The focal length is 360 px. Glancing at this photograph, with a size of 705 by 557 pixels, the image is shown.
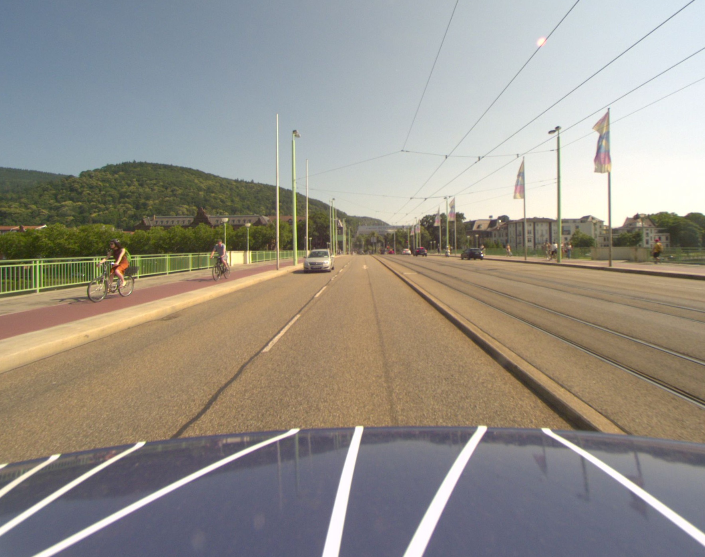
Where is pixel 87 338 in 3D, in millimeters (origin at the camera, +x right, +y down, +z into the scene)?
(-4685, 1030, 6681)

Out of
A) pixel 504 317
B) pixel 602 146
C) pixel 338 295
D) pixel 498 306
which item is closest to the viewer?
pixel 504 317

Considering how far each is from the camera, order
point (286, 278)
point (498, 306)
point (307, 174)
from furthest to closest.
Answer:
point (307, 174) → point (286, 278) → point (498, 306)

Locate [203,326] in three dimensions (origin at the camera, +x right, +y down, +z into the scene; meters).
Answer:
(-3.30, 1.04, 8.28)

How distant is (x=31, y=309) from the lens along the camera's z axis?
9.45 meters

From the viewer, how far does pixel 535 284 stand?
14.0 meters

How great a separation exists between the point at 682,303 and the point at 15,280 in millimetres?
18123

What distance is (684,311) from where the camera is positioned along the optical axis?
8202 mm

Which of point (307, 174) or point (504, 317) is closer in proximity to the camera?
point (504, 317)

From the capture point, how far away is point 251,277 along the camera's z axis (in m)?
18.3

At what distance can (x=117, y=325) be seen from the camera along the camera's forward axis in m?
7.63

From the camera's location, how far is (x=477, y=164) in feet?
50.2

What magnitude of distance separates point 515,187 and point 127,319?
111 ft

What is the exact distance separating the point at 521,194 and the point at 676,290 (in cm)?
2326

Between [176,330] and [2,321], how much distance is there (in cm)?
366

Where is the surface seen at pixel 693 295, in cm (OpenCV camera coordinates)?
(1080, 53, 1138)

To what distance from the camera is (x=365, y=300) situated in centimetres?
1120

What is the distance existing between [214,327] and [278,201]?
15.9 m

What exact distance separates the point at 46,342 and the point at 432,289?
10.2 meters

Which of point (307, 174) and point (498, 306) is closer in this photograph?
point (498, 306)

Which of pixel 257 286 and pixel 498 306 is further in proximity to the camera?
pixel 257 286

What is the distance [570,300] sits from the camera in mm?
9829

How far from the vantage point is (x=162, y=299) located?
1111 cm
